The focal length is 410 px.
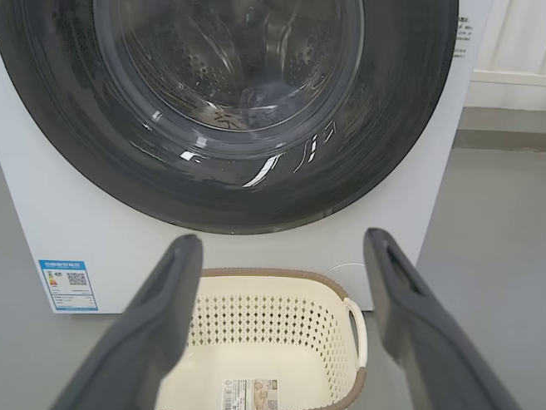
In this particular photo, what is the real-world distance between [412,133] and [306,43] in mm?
159

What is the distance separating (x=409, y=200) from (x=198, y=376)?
1.248ft

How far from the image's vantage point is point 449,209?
973mm

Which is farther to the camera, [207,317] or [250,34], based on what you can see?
[207,317]

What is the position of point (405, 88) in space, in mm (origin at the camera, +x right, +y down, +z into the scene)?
(141, -124, 418)

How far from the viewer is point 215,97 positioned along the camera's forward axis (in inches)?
19.45

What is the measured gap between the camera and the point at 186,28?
0.450 m

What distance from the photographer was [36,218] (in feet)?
1.778

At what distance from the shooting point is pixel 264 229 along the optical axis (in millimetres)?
517

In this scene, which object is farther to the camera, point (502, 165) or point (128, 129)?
point (502, 165)

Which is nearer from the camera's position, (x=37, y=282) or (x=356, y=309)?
(x=356, y=309)

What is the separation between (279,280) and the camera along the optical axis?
583mm

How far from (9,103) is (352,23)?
394 mm

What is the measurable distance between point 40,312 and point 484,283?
77.8 centimetres

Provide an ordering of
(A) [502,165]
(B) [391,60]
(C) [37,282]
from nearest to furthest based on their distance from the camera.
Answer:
1. (B) [391,60]
2. (C) [37,282]
3. (A) [502,165]

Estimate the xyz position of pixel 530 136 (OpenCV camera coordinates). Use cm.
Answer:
(86.2, -22.5, 128.6)

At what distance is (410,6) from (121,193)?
1.255 ft

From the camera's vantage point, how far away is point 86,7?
40.3 centimetres

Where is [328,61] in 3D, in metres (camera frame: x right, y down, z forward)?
(0.064, -0.166, 0.452)

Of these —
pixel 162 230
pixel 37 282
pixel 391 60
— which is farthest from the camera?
pixel 37 282

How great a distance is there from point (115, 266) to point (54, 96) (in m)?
0.263

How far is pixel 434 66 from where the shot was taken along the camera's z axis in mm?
396

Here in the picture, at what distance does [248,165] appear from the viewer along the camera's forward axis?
0.494 meters
